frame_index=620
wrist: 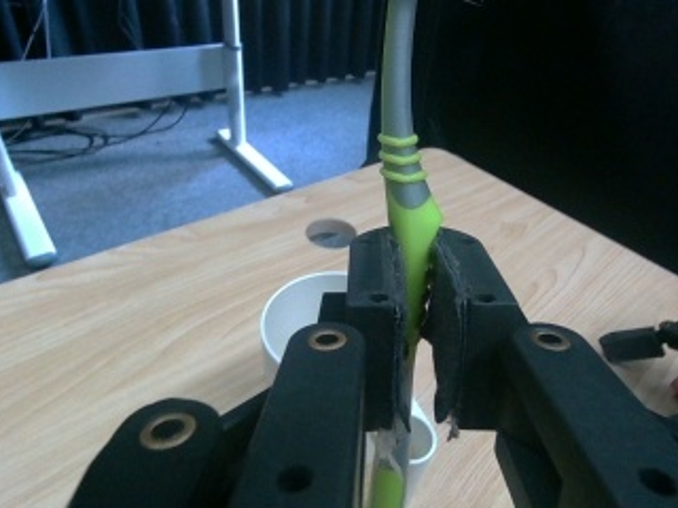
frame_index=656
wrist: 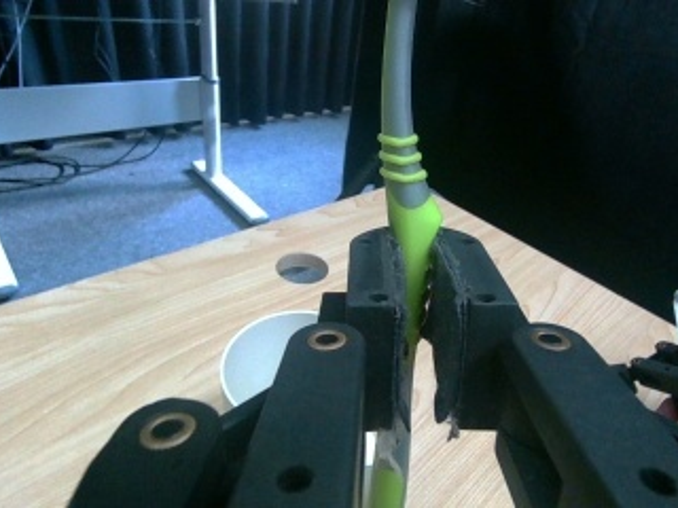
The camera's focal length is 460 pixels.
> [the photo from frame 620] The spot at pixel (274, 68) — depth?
2.32 m
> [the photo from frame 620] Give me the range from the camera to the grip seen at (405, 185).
0.10 m
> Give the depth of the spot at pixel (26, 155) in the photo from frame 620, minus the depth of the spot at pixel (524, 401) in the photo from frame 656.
1.62 m
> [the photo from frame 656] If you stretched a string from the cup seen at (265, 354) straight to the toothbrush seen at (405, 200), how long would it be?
0.17 m
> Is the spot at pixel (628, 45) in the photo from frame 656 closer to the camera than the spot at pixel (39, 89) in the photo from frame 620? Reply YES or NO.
YES
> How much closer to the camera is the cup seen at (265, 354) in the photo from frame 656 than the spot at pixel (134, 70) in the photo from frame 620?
1.26 m
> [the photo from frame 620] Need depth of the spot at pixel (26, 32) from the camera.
1.59 m
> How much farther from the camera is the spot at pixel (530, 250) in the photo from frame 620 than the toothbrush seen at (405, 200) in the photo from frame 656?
0.36 m
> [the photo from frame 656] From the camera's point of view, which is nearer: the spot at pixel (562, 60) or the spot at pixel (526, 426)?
the spot at pixel (526, 426)
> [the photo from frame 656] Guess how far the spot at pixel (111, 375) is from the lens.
0.32 m
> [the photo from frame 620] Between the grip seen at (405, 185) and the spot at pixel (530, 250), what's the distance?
0.40 m
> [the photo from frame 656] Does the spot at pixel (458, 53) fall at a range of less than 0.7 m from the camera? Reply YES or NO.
NO
